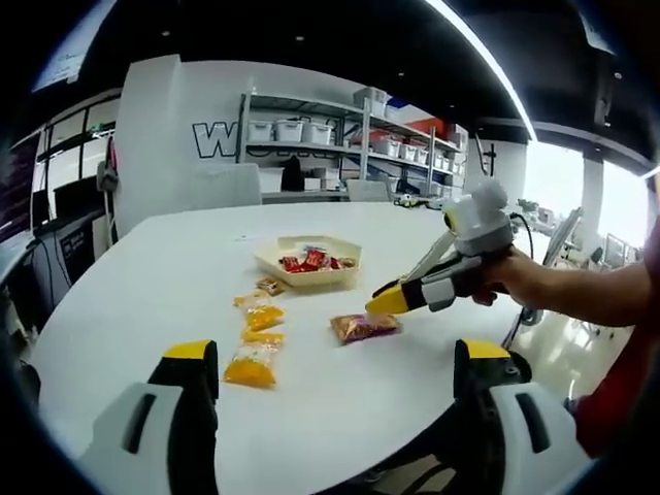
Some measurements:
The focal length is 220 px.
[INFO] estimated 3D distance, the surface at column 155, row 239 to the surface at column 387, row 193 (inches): 66.7
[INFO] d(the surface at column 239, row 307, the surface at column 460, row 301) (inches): 14.1
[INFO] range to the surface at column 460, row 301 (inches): 12.9
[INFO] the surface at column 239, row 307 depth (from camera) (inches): 11.1
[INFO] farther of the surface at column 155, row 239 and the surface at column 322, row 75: surface at column 322, row 75
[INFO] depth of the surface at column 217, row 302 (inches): 11.3
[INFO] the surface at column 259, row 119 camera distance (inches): 90.7
